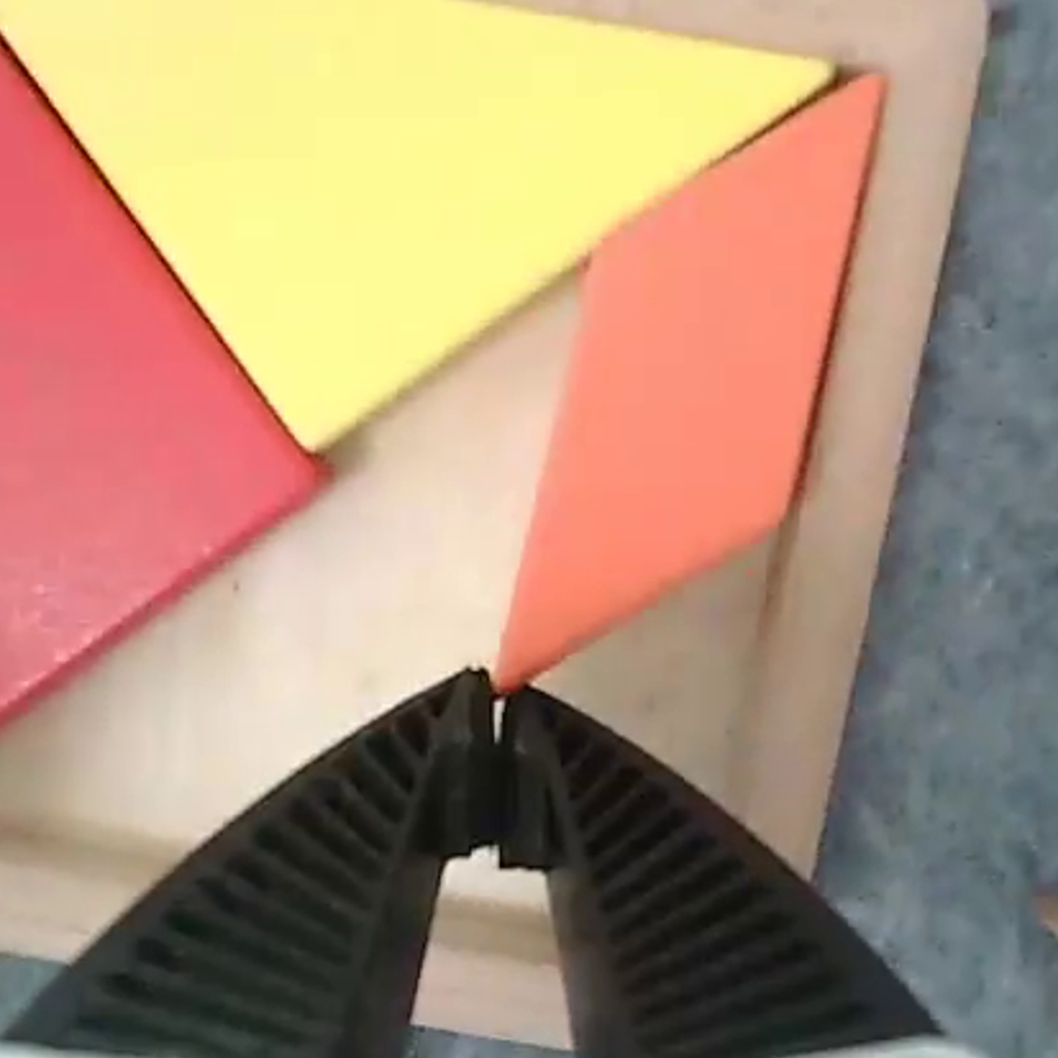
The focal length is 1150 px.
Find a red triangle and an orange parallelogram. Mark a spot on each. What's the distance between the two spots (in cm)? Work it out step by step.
Red triangle: at (26, 475), depth ≈ 12.5 cm
Orange parallelogram: at (690, 398), depth ≈ 12.5 cm
Gap in the image plane ≈ 7.2 cm
Depth gap = 12.5 − 12.5 = 0.0 cm
Straight-line distance = √(gap in the image plane² + depth gap²) = √(7.2² + 0.0²) = 7.2 cm
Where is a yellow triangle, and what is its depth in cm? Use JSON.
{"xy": [354, 172], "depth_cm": 12.3}
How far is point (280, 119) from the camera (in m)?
0.12
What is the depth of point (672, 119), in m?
0.12
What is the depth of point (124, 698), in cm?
13.7
